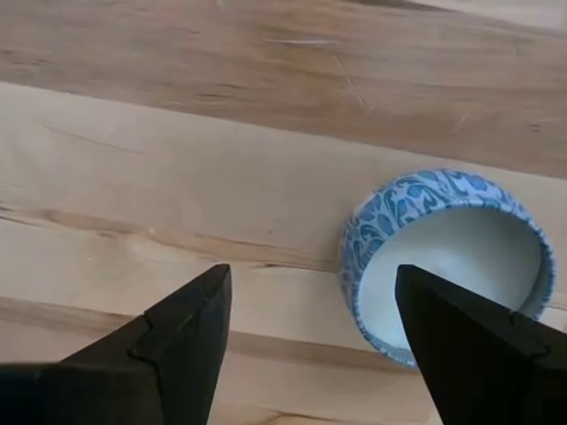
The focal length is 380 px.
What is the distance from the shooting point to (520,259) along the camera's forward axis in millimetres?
114

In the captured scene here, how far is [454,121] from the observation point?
12.6 cm

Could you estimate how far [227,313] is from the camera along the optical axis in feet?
0.326

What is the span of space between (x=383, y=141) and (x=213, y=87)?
5.9cm

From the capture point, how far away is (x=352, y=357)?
0.551 ft

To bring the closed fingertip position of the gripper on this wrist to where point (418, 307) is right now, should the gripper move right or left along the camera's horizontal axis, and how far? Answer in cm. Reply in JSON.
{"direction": "right", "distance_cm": 2.1}

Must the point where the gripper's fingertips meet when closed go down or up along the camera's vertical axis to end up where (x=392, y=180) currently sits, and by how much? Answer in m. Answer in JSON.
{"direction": "up", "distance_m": 0.029}

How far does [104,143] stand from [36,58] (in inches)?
1.29

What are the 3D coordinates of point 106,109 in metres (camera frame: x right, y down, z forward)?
(-0.059, -0.035, 0.129)

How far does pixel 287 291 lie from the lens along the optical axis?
15.5 cm

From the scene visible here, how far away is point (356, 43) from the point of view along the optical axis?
118mm

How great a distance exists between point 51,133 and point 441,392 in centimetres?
14.2

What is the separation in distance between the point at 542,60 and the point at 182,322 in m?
0.129

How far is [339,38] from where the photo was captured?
0.117 m

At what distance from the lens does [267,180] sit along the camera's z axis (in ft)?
0.448

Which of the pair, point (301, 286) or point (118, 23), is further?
point (301, 286)

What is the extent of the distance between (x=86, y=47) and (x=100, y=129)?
2.6 cm

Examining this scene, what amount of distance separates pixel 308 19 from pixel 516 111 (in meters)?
0.073

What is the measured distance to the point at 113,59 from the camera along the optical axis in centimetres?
12.2

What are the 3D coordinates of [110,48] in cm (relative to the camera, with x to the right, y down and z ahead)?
(-5.5, -5.2, 12.1)

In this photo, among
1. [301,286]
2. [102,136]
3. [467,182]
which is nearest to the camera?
[467,182]

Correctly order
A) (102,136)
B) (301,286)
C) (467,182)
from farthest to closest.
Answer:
(301,286), (102,136), (467,182)

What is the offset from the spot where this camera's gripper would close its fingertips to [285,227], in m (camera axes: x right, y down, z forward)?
(-0.010, -0.013, 0.035)

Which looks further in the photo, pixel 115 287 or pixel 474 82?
pixel 115 287

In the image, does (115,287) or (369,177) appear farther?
(115,287)

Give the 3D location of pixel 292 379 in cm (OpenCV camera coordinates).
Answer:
(0.4, 7.6, 17.5)

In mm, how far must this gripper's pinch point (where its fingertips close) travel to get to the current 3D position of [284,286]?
48
